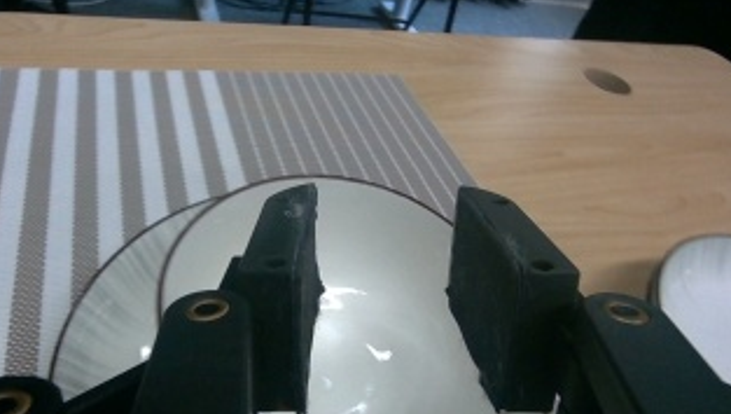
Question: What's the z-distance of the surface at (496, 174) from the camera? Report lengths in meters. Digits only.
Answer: 0.358

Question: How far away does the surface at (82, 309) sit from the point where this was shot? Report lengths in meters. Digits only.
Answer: 0.179

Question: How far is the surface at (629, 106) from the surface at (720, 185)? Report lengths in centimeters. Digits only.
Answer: 11.1

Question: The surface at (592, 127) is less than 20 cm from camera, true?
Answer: No

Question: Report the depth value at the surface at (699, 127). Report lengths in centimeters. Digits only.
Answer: 49.3

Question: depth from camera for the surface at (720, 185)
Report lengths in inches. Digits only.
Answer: 16.5

